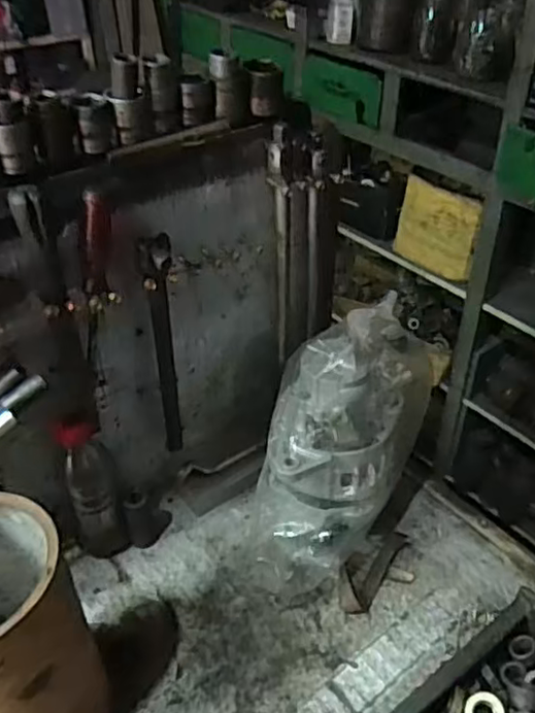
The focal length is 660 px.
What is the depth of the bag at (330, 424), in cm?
66.9
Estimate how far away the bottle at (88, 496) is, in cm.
67.6
